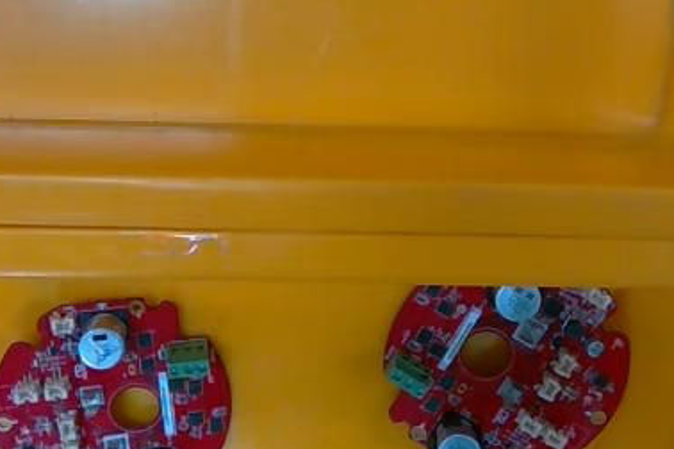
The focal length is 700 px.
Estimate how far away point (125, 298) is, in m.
0.265
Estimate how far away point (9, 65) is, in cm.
24.4
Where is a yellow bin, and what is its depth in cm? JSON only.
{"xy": [232, 29], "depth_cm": 24.1}
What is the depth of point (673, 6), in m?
0.240
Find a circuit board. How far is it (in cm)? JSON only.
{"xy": [553, 373], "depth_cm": 26.3}
